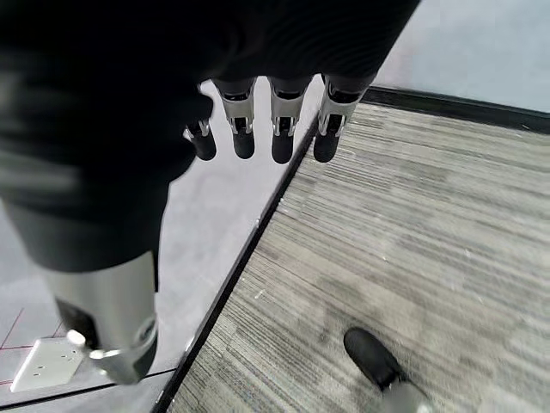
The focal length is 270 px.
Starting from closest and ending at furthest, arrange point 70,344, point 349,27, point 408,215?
point 349,27
point 70,344
point 408,215

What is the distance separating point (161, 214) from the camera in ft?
0.325

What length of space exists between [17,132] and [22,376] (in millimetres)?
538

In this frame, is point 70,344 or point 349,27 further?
point 70,344

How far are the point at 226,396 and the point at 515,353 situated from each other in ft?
2.083

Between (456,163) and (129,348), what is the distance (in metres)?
0.739

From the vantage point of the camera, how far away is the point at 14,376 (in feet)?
1.321

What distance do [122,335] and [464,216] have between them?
69.4 cm

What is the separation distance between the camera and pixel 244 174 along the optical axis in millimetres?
600

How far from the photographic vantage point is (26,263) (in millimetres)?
355

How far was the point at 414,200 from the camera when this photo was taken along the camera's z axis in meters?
0.641

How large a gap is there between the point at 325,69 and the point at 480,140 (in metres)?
0.720

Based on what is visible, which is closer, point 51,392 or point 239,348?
point 51,392

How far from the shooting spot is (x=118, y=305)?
0.096 meters

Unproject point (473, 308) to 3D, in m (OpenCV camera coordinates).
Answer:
(0.421, 0.177, 0.542)

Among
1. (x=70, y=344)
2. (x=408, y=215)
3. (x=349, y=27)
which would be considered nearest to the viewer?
(x=349, y=27)

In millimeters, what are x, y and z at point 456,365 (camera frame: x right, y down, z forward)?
(380, 285, 530)

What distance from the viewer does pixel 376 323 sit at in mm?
607

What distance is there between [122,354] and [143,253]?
4.8cm

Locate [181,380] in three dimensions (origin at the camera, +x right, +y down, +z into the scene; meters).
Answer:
(-0.215, 0.432, 0.730)

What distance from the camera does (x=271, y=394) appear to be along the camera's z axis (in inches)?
26.19

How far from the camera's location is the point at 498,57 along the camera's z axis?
483 mm
